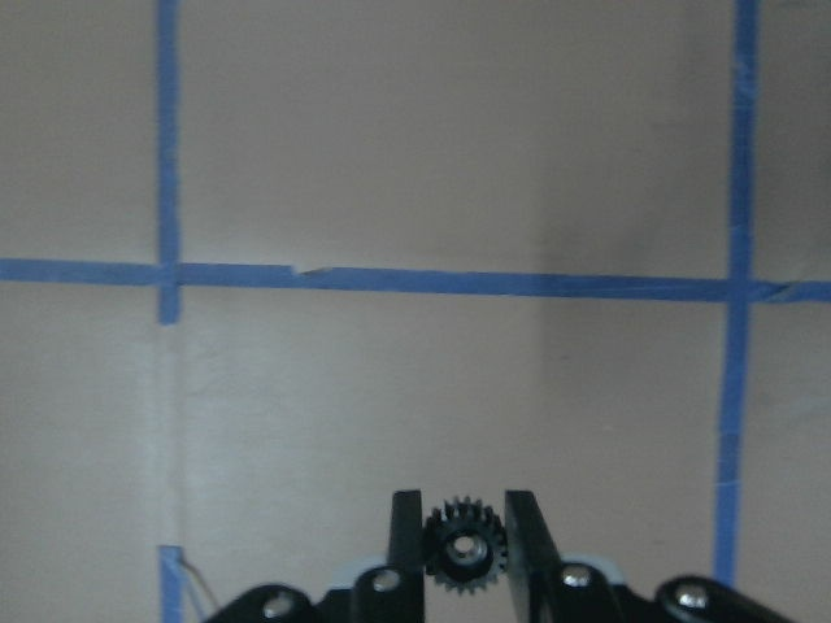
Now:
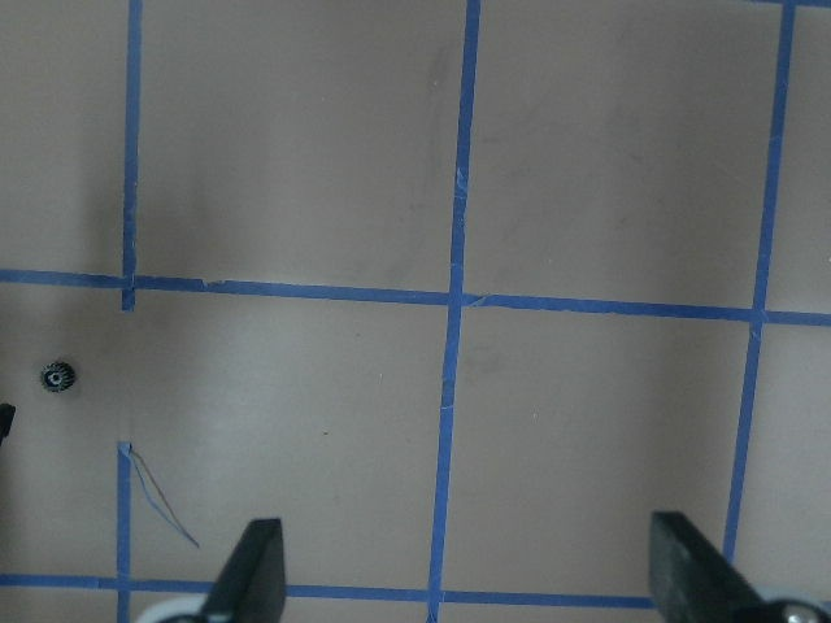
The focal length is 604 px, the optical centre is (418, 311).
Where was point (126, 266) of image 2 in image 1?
[166, 248]
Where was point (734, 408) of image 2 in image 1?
out of view
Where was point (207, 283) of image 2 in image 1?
[302, 273]
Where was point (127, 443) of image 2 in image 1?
[175, 548]
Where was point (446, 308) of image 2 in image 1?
[722, 306]
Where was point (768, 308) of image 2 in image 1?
out of view
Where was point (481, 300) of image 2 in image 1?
[785, 291]
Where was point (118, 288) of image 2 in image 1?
[153, 286]
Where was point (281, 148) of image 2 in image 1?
[428, 38]
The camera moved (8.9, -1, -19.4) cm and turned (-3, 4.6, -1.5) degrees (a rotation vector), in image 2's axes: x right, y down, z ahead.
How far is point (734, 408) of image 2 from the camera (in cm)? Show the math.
Same point in image 1: out of view, so can't triangulate
Depth by eye ≈ 48.1 cm
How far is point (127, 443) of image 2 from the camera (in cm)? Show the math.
Same point in image 1: (175, 548)
Lens distortion: small
Without the rotation = (175, 548) rotated by (3, -4.6, 1.5) degrees = (116, 513)
Shift in y = 513 − 443 = 70 px
Pixels from centre = 513 − 311 = 202 px
Depth = (focal length × move down − pixels from centre × move ahead) ÷ shift = (604 × (-1) − 202 × (-19.4)) ÷ 70 = (-604 − (-3918.8)) ÷ 70 = 3314.8 ÷ 70 = 47.4 cm
